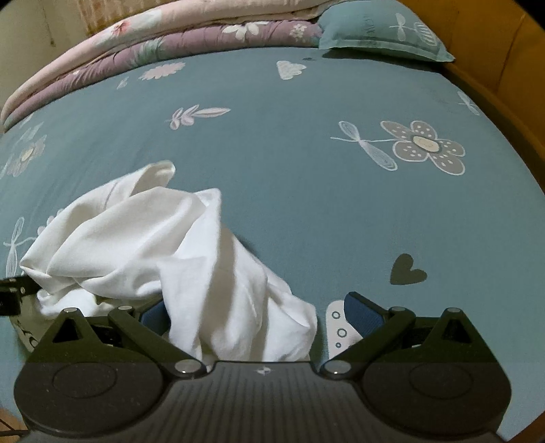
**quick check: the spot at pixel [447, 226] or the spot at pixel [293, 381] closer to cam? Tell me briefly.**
That's the spot at pixel [293, 381].

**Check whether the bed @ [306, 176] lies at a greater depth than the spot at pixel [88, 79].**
Nope.

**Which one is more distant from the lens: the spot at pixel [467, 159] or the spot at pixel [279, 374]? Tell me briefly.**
The spot at pixel [467, 159] is farther.

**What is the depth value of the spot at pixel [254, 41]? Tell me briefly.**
64.3 cm from the camera.

